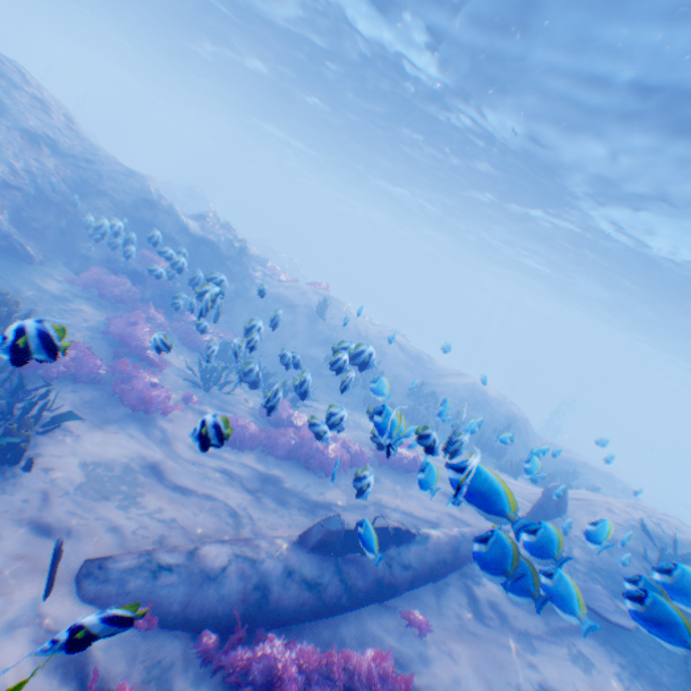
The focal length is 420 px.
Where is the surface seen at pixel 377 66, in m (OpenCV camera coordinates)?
(1.33, -11.58, 17.43)

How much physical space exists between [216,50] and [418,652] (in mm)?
32169

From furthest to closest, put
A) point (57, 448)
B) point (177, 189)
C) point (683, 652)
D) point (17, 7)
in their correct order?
point (17, 7), point (177, 189), point (57, 448), point (683, 652)

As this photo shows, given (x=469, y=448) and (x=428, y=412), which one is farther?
(x=428, y=412)

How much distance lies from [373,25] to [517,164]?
873cm

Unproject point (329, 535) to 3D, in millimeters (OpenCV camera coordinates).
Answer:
(-254, 3140, 7015)

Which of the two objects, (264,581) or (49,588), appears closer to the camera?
(49,588)

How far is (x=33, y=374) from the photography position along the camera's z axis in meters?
8.91

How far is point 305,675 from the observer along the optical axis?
209 inches

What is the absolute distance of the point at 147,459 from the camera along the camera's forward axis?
27.2 feet

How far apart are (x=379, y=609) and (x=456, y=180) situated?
24.6 meters

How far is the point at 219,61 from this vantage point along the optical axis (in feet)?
93.1

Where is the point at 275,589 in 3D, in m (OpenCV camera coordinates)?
(-1.02, 3.59, 6.26)

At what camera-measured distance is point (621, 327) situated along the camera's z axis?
138 ft

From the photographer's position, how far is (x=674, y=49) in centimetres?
932

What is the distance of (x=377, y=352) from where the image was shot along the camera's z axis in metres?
19.8

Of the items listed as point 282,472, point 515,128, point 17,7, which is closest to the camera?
point 282,472

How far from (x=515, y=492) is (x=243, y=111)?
40421 millimetres

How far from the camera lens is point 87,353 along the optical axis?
9.87 m

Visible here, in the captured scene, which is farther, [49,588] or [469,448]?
[469,448]

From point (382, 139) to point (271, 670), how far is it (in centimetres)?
2677

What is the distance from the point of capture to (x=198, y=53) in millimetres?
29211

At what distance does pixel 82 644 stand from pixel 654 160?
17779mm
